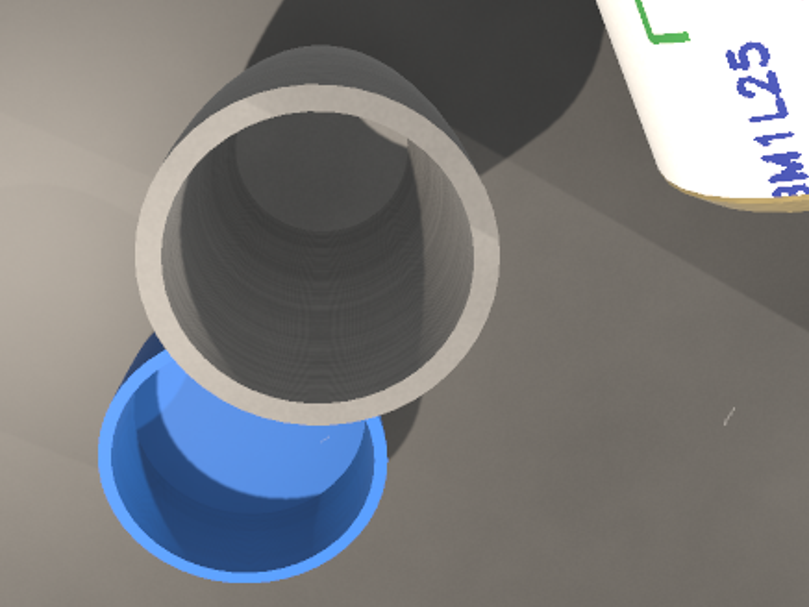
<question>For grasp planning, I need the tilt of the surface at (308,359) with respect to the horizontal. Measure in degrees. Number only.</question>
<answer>88</answer>
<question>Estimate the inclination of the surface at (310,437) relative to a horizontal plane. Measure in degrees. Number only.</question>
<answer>0</answer>
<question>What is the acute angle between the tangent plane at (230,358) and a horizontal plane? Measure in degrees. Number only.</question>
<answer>89</answer>
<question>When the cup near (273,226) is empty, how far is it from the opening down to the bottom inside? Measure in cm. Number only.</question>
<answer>6.4</answer>
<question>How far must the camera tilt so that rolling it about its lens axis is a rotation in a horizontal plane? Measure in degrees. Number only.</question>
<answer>23</answer>
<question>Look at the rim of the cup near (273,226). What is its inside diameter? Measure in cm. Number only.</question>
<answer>4.6</answer>
